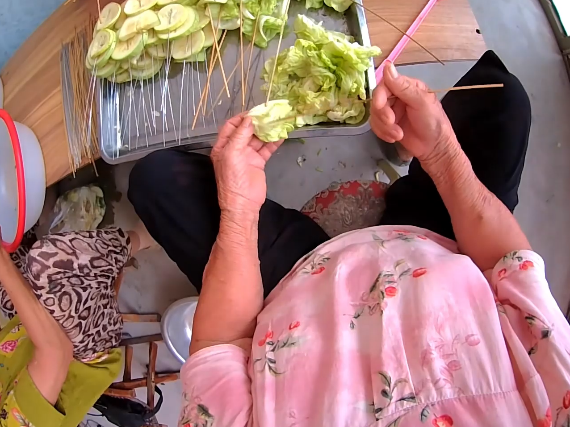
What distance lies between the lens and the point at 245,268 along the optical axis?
0.325m

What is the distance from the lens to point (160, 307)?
89.5cm

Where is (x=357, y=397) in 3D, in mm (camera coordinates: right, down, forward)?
(57, 140, 170)

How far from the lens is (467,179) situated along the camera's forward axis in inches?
10.37

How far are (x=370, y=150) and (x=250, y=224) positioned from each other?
495 millimetres

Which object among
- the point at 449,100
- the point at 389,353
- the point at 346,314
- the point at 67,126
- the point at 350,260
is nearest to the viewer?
the point at 389,353

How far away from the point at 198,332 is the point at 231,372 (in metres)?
0.101

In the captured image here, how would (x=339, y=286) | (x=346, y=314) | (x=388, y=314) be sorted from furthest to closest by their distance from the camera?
(x=339, y=286) > (x=346, y=314) > (x=388, y=314)

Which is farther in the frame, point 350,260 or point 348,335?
point 350,260

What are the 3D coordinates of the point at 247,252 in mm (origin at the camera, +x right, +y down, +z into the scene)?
(-45, 47, 331)

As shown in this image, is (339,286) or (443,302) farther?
(339,286)

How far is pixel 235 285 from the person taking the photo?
31.7cm

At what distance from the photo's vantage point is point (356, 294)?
259 millimetres

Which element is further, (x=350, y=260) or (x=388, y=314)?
(x=350, y=260)

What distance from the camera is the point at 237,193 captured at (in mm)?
319

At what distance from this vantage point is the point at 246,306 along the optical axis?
319mm

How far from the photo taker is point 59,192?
2.655 feet

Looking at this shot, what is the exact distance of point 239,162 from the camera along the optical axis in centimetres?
31.6

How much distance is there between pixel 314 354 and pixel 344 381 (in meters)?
0.042

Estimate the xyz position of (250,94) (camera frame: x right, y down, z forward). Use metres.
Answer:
(-0.057, -0.203, 0.434)

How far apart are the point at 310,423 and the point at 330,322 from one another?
9.6 cm

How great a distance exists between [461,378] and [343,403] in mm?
92

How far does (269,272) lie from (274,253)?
0.092 ft
